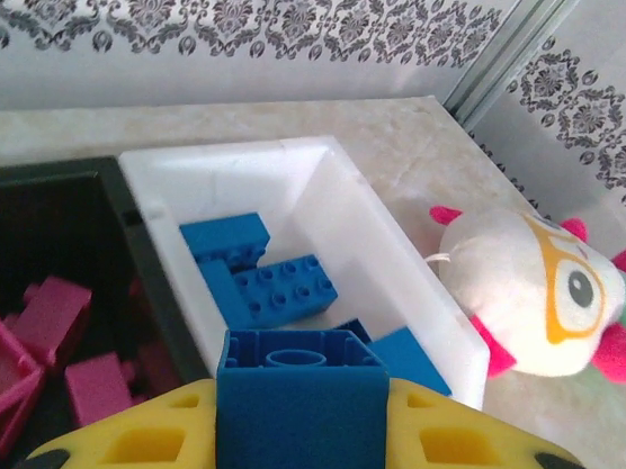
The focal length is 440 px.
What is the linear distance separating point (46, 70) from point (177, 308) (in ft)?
0.73

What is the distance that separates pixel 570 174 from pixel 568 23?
158 millimetres

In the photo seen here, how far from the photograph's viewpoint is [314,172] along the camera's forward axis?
0.26 meters

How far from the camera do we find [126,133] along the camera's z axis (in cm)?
30.3

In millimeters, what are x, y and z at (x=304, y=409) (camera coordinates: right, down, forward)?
(-1, 29, 74)

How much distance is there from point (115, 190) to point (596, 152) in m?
0.48

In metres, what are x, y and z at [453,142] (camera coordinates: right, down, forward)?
(0.149, -0.098, 0.480)

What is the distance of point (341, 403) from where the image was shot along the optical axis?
0.245 feet

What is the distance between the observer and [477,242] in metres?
0.28

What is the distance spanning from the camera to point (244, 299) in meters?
0.23

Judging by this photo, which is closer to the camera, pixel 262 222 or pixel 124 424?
pixel 124 424

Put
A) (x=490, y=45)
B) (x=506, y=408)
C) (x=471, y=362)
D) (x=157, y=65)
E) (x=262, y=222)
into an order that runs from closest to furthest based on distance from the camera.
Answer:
(x=471, y=362)
(x=262, y=222)
(x=506, y=408)
(x=157, y=65)
(x=490, y=45)

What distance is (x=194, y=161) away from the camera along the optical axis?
0.20 meters

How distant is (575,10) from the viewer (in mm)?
465

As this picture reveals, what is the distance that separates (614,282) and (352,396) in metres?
0.28

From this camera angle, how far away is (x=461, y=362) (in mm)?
204

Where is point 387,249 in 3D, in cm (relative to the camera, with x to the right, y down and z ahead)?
(3.8, 0.7, 22.6)

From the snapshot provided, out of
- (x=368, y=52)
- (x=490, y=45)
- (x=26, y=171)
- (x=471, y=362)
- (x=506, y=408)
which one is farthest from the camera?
(x=490, y=45)

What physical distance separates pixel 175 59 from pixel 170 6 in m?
0.04

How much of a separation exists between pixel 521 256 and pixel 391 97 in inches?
11.48

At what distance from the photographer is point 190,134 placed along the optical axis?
0.33 metres

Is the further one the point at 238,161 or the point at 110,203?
the point at 238,161

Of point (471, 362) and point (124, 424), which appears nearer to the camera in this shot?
point (124, 424)
